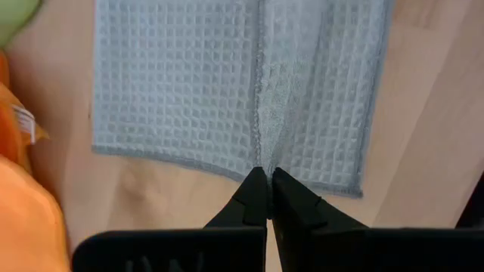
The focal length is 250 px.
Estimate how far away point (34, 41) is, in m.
0.188
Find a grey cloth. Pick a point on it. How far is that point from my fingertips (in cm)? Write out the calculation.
Where the fingertips would meet: at (266, 181), depth ~ 11.0 cm
Grey cloth: at (236, 80), depth ~ 15.6 cm
Ahead = object depth - fingertip depth = 15.6 - 11.0 = 4.6 cm
Right of the fingertips ~ -1.5 cm
Down from the fingertips ~ -5.6 cm
Distance = sqrt(ahead**2 + right**2 + down**2) = sqrt(4.6**2 + (-1.5)**2 + (-5.6)**2) = 7.4 cm
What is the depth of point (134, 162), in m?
0.186
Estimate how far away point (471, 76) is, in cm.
14.3
